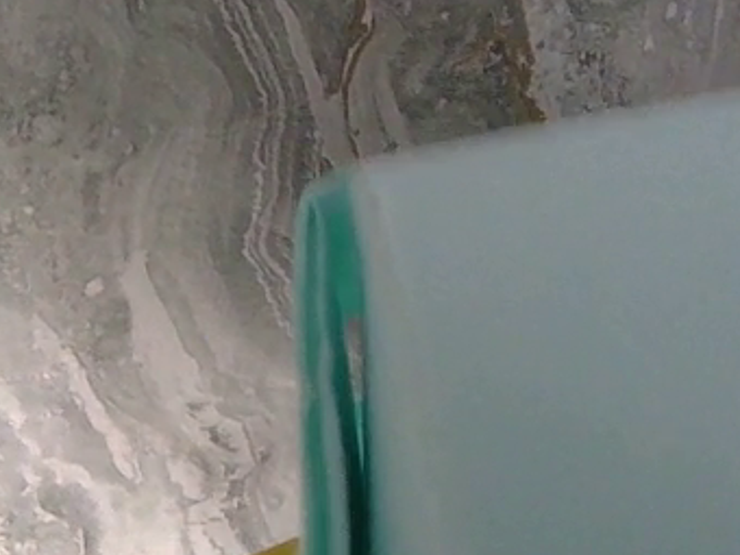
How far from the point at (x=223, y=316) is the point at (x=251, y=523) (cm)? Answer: 4.2 centimeters.
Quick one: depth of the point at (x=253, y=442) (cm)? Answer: 14.7 centimeters.
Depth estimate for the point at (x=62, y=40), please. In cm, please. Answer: 10.9 centimeters.
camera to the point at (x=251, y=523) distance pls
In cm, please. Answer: 15.4 centimeters.
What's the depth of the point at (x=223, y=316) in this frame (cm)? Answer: 13.5 centimeters.
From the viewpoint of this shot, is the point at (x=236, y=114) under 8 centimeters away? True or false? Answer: False.
